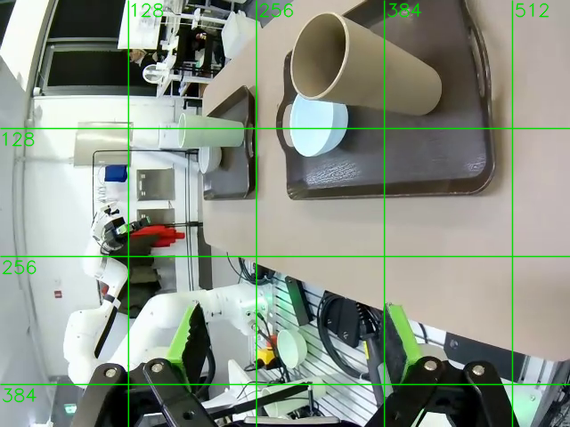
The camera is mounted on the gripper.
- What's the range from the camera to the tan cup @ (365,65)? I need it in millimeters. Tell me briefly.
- Close to 248mm.
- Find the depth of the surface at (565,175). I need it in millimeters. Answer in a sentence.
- The surface at (565,175) sits about 216mm away.
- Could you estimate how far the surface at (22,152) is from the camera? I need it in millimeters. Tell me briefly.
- Somewhere near 3023mm.
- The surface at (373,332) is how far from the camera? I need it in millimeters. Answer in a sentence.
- That's 611mm.
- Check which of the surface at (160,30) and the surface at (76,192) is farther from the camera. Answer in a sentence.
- It would be the surface at (76,192).
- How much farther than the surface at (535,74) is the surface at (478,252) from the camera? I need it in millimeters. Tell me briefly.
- Something like 82mm.
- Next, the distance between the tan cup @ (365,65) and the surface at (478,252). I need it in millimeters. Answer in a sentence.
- I get 225mm.
